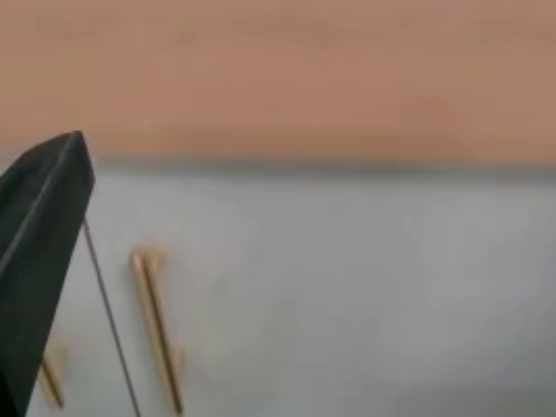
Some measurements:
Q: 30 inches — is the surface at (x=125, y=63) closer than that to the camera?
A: yes
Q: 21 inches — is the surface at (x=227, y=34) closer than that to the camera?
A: yes
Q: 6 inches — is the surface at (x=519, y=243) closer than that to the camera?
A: no
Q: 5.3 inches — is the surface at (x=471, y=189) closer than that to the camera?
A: no
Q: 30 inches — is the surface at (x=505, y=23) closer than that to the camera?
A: yes
